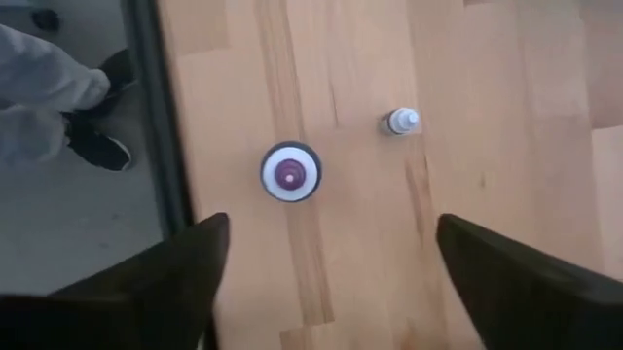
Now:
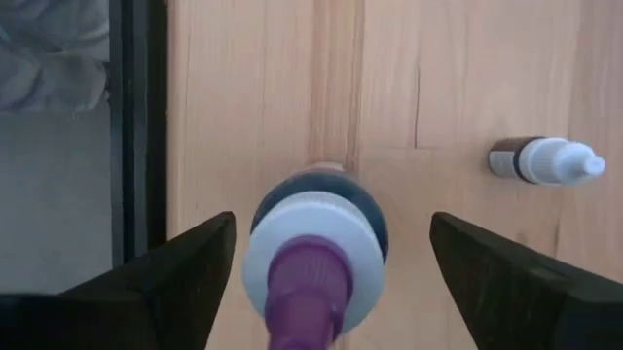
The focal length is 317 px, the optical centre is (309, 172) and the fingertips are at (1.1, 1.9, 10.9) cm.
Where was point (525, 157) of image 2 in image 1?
[391, 121]
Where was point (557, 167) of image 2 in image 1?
[401, 123]
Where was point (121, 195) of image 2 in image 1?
[161, 190]
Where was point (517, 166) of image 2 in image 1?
[390, 126]
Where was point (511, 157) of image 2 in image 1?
[386, 122]
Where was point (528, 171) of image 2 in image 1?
[394, 128]
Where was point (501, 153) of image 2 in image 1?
[384, 121]
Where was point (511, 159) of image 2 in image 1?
[386, 123]
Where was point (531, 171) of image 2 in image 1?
[395, 127]
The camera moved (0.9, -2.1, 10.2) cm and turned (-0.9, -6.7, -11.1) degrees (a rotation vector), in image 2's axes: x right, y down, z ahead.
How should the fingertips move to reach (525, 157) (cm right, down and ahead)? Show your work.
In image 1: (391, 121)
Lens distortion: small
Without the rotation = (391, 121) rotated by (0.9, 6.7, 11.1) degrees = (441, 135)
Disparity in x = 441 - 525 = -84 px
Pixels from centre = 441 - 309 = 132 px
Depth = (focal length * move right - pixels from centre * move ahead) / disparity = (317 * 0.9 - 132 * 10.2) / (-84) = (285.3 - 1346.4) / (-84) = -1061.1 / (-84) = 12.6 cm
Right of the camera = (x - centre x) * depth / focal length = (525 - 309) * 12.6 / 317 = 8.6 cm
Down from the camera = (y - centre y) * depth / focal length = (157 - 172) * 12.6 / 317 = -0.6 cm
From the fingertips = (right, down, depth) - fingertips = (8.6, -0.6, 12.6) - (1.1, 1.9, 10.9) = (7.5, -2.5, 1.7) cm
Between the fingers? no
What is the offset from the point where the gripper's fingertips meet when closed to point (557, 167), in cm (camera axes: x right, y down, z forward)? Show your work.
In image 1: (401, 123)
Lens distortion: small
Without the rotation = (401, 123) rotated by (0.9, 6.7, 11.1) degrees = (452, 139)
Disparity in x = 452 - 557 = -105 px
Pixels from centre = 452 - 309 = 143 px
Depth = (focal length * move right - pixels from centre * move ahead) / disparity = (317 * 0.9 - 143 * 10.2) / (-105) = (285.3 - 1458.6) / (-105) = -1173.3 / (-105) = 11.2 cm
Right of the camera = (x - centre x) * depth / focal length = (557 - 309) * 11.2 / 317 = 8.8 cm
Down from the camera = (y - centre y) * depth / focal length = (167 - 172) * 11.2 / 317 = -0.2 cm
From the fingertips = (right, down, depth) - fingertips = (8.8, -0.2, 11.2) - (1.1, 1.9, 10.9) = (7.7, -2.1, 0.3) cm
Between the fingers? no
